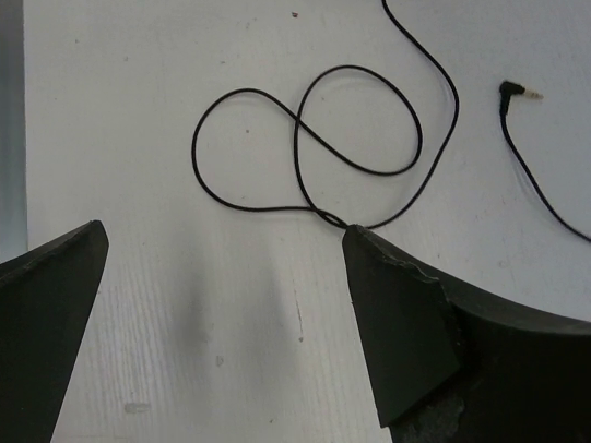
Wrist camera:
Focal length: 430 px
(1) Is the small plug @ 512,90 lost if only the left half of the frame is kept?
Solution: Yes
(2) If you had to point to where the small plug @ 512,90 is, would you point left or right of centre?
Solution: Right
